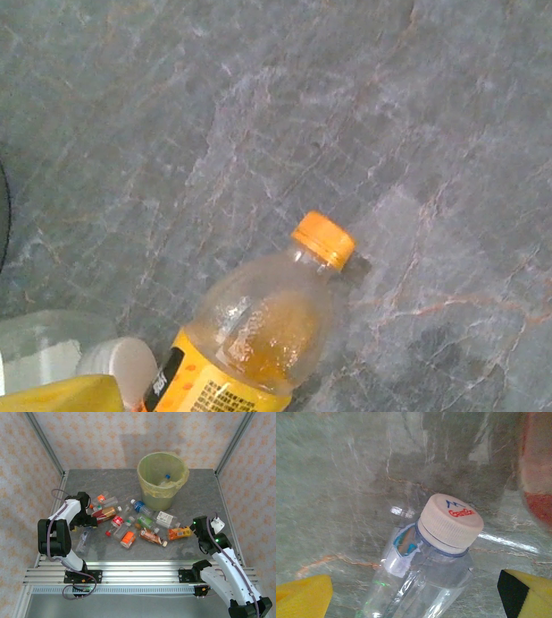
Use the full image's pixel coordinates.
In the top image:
Give the depth of the orange-capped bottle near (246, 348) relative to the camera. Measure in m.
Answer:
It's about 0.187 m away.
Sighting down the gripper, is the orange-capped bottle near (246, 348) within 0.03 m of that line? Reply YES or NO.
Answer:
NO
